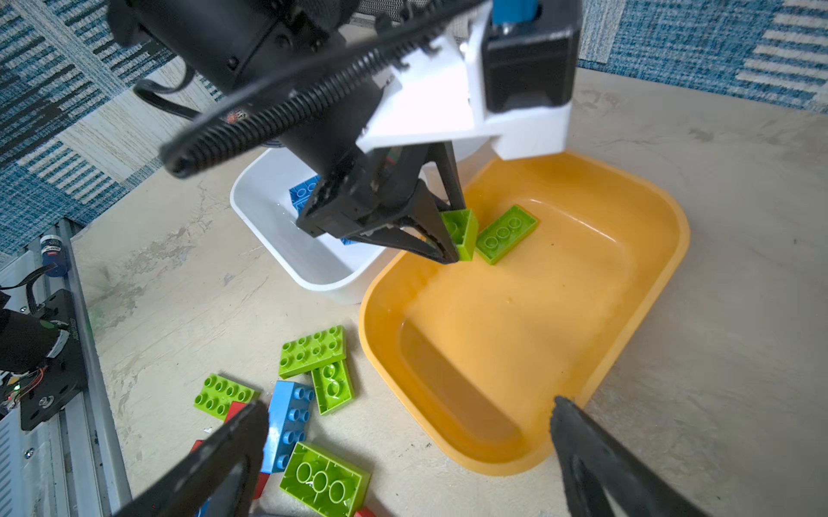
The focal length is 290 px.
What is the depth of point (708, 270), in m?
0.249
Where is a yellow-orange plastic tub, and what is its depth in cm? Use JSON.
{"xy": [481, 338], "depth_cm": 26.5}
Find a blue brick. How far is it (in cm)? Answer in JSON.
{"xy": [294, 395], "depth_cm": 25.7}
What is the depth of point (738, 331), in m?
0.224
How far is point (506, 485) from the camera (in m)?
0.214
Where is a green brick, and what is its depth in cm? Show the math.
Pixel: (504, 234)
Opposite edges: (480, 254), (527, 212)
Size in pixels = sqrt((527 - 480)**2 + (254 - 212)**2) = 63 px
Actual size ~ 6.6 cm
Distance from the camera = focal length * actual size / size in pixels = 290 * 6.6 / 63 = 30.4 cm
